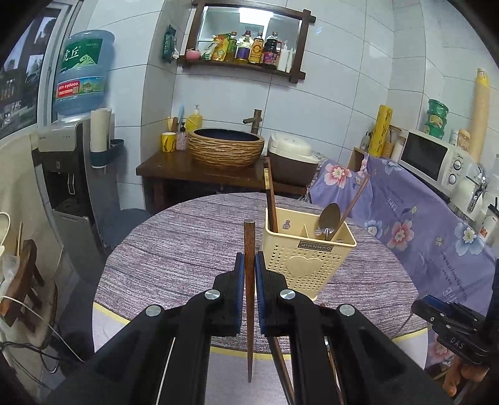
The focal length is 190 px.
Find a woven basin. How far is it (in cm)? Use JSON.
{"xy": [225, 148], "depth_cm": 77.1}
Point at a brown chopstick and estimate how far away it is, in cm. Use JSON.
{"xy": [248, 234], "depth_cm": 11.6}
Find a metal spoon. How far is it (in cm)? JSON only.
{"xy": [330, 216], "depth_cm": 29.4}
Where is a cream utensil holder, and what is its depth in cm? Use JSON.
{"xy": [307, 252], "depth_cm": 26.4}
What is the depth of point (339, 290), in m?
0.359
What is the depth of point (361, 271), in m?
0.415
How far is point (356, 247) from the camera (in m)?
0.496
